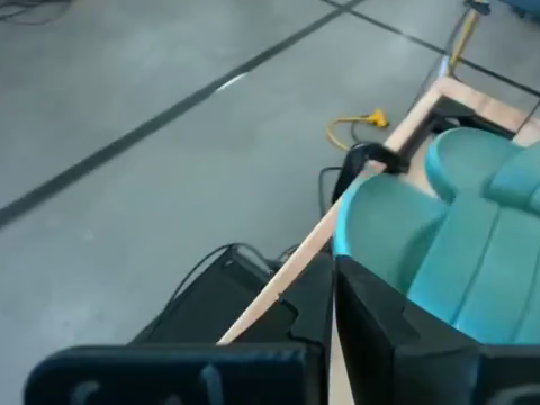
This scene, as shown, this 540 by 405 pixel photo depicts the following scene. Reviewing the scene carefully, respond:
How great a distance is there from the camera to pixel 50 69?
2084mm

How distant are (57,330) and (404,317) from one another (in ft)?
4.587

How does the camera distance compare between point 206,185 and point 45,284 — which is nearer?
point 45,284

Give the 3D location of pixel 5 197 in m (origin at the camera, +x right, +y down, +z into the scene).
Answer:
(-1.055, -0.020, 1.535)

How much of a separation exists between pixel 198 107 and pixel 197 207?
0.671 m

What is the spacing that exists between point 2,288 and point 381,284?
1.552 meters

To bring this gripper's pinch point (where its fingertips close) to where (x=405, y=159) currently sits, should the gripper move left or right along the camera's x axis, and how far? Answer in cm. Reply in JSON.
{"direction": "right", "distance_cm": 16.5}

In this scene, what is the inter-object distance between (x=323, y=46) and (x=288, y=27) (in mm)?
337

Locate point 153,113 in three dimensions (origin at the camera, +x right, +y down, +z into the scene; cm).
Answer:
(-59.0, -45.6, 191.4)

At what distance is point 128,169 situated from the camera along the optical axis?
165.9 cm

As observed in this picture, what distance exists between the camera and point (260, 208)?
155.6cm

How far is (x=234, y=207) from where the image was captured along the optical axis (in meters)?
1.553

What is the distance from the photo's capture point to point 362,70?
7.560 ft

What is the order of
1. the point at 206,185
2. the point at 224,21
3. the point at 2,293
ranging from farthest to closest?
the point at 224,21 > the point at 206,185 > the point at 2,293

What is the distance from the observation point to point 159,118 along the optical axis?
1888 mm

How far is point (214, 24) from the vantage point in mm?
2537

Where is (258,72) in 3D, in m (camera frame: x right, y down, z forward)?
(-0.067, -0.780, 2.204)

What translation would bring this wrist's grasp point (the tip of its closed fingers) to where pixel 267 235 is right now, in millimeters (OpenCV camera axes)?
(-28, 114, 1366)

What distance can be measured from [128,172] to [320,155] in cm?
87.8

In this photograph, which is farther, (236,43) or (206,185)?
(236,43)

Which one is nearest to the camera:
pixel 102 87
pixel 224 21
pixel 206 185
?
pixel 206 185

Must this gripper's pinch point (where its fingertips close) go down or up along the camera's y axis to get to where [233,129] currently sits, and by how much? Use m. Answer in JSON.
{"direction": "up", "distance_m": 0.386}

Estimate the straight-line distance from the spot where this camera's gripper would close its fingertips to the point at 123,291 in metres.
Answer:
1.333

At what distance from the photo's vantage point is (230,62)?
226.4 centimetres

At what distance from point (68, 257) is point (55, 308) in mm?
197

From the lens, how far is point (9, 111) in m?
1.852

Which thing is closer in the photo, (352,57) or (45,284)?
(45,284)
